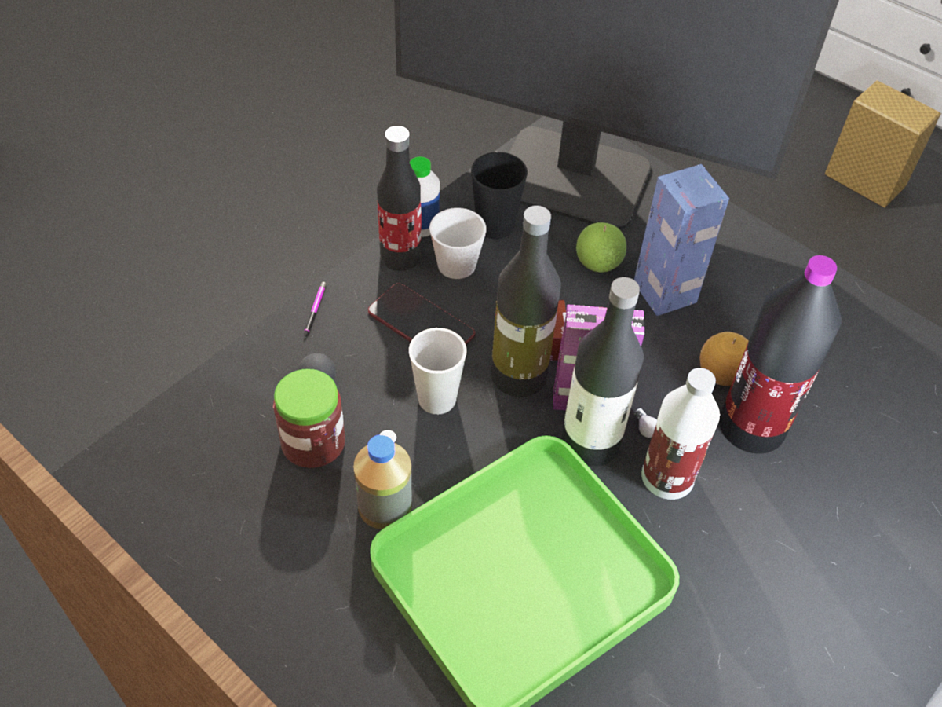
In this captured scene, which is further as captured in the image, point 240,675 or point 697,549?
point 697,549

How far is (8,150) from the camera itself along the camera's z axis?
8.967 ft

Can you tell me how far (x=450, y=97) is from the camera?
2917 millimetres

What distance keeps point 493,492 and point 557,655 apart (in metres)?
0.220

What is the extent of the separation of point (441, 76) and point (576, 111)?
0.213 metres

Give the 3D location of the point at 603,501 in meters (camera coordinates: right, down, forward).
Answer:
(0.163, 0.183, 1.310)

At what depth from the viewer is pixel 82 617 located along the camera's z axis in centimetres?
135.3

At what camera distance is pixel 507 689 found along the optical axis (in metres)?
1.166

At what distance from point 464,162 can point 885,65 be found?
1.181 meters

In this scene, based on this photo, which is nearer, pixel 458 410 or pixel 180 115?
pixel 458 410

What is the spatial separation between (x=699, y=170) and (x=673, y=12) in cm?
20.7

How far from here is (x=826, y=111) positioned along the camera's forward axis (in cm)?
293.2

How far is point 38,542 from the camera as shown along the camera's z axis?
46.16 inches

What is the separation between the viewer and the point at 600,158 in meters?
1.683

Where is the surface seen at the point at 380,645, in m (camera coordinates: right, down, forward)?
(-0.102, 0.328, 1.195)

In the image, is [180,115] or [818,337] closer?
[818,337]

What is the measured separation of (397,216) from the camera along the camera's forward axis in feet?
4.755
